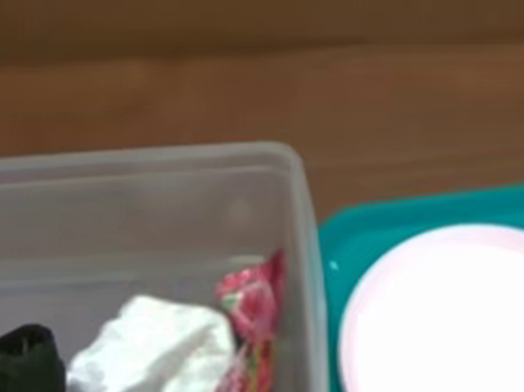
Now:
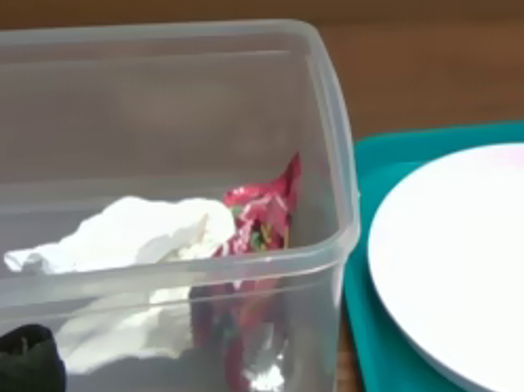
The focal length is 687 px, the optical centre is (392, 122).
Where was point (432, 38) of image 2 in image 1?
[411, 69]
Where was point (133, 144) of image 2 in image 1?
[143, 232]
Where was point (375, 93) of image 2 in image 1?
[355, 141]
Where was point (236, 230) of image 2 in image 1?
[232, 333]
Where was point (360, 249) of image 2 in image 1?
[335, 331]
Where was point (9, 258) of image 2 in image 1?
hidden
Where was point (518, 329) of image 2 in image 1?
out of view
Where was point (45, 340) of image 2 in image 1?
on the gripper
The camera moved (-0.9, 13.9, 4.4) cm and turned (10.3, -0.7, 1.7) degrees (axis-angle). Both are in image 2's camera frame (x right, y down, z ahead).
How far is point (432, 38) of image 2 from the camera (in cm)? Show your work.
In image 1: (411, 69)
Lens distortion: small
Corrected for the turn = (411, 69) rotated by (-10.3, 0.7, -1.7) degrees = (420, 192)
Disparity in y = 192 - 38 = 154 px
Pixels from centre = 192 - 122 = 70 px
Depth = (focal length * move down - pixels from centre * move ahead) / disparity = (687 * 13.9 - 70 * 4.4) / 154 = (9549.3 - 308) / 154 = 9241.3 / 154 = 60.0 cm
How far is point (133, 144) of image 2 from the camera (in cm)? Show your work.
In image 1: (143, 232)
Lens distortion: small
Corrected for the turn = (143, 232) rotated by (-10.3, 0.7, -1.7) degrees = (146, 371)
Disparity in y = 371 - 144 = 227 px
Pixels from centre = 371 - 122 = 249 px
Depth = (focal length * move down - pixels from centre * move ahead) / disparity = (687 * 13.9 - 249 * 4.4) / 227 = (9549.3 - 1095.6) / 227 = 8453.7 / 227 = 37.2 cm
